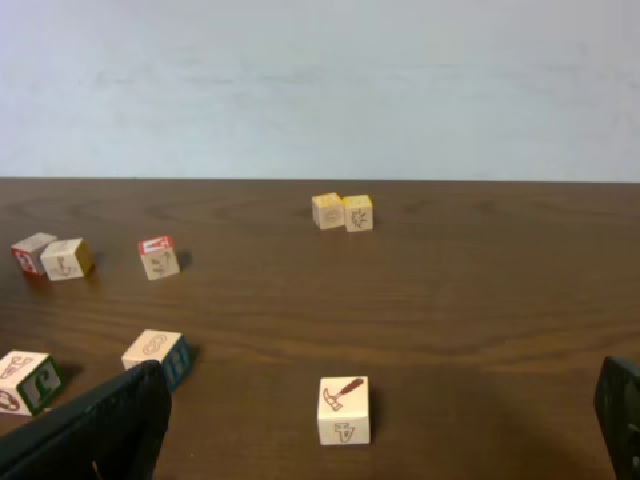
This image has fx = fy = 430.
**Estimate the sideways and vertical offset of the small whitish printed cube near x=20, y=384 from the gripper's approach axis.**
22.6 cm to the left and 12.7 cm down

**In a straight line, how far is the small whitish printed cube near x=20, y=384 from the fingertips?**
~29.3 cm

